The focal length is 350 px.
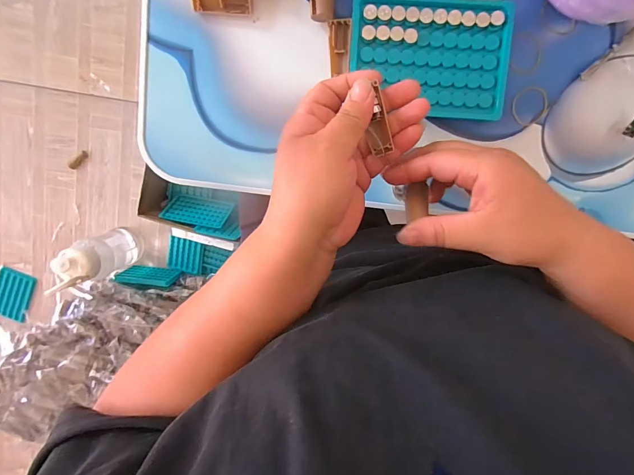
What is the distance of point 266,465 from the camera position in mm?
167

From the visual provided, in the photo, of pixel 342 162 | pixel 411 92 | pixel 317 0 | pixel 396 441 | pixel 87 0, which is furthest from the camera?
pixel 87 0

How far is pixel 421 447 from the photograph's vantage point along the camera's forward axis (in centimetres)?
17.1

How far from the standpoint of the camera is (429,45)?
0.928ft

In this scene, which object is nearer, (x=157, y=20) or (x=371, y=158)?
(x=371, y=158)

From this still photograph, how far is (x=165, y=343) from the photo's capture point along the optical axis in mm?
257

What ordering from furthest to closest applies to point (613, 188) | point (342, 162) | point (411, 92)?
1. point (613, 188)
2. point (411, 92)
3. point (342, 162)

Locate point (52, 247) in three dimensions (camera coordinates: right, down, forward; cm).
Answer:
(-64.3, 2.1, 91.6)

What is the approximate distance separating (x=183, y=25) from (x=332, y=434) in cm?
32.9

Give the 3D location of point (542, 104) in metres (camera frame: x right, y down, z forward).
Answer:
(0.204, -0.121, 0.299)

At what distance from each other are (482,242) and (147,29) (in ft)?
1.058

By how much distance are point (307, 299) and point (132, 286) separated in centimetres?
72.1

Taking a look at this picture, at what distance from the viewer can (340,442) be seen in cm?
16.8

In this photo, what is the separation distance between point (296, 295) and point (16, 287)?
1010 mm

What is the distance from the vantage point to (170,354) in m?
0.251

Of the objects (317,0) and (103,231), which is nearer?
(317,0)

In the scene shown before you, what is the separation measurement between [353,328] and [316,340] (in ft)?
0.076

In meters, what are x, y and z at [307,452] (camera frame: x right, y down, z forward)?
(-0.003, 0.096, 0.165)

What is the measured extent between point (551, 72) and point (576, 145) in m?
0.070

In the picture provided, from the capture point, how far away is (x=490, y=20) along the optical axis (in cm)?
26.9

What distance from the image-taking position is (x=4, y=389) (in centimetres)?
67.8

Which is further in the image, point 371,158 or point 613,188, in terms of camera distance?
point 613,188

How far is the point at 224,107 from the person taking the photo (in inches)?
12.39
